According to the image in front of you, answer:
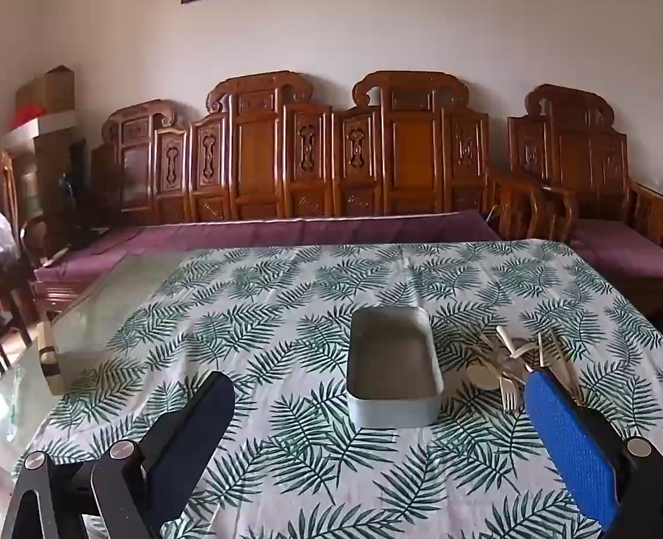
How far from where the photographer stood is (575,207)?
92.5 centimetres

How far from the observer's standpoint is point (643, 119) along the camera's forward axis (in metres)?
1.257

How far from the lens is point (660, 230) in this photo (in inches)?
42.36

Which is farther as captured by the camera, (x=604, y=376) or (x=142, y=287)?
(x=142, y=287)

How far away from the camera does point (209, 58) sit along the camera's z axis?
1468 millimetres

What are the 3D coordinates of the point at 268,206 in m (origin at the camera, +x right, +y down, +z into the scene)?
(-0.289, -0.286, 1.605)

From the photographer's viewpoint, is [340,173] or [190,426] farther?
[340,173]

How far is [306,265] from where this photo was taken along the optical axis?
0.867 meters

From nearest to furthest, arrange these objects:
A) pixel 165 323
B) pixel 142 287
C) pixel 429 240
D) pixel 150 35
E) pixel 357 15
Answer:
1. pixel 165 323
2. pixel 142 287
3. pixel 429 240
4. pixel 357 15
5. pixel 150 35

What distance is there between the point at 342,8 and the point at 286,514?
175.2 cm

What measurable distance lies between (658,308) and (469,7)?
1541 mm

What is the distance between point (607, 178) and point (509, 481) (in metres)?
1.699

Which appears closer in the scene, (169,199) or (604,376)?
(604,376)

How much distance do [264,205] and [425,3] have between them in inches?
47.20

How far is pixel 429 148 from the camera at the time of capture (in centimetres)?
146.3

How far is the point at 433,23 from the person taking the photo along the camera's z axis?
129.4 cm

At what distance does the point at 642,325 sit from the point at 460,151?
113.5 centimetres

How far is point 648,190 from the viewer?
1.183 metres

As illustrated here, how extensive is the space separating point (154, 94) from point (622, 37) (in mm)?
2479

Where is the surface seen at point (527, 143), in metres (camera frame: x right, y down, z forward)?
(0.881, -0.587, 1.397)

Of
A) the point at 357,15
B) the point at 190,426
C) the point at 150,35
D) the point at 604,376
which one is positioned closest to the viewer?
the point at 190,426

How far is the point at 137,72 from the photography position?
1.510m

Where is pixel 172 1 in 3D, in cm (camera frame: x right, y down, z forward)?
(-87.8, -136.2, 134.2)
